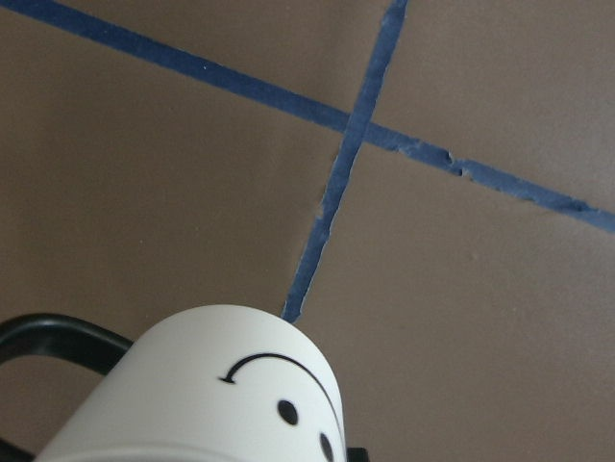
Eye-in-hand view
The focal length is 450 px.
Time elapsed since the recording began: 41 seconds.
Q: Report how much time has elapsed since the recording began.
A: 41 seconds have elapsed since the recording began.
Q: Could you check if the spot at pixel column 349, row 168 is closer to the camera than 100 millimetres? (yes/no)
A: no
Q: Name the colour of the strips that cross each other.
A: The crossing strips are blue.
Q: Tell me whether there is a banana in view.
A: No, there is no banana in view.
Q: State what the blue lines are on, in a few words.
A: On the brown surface
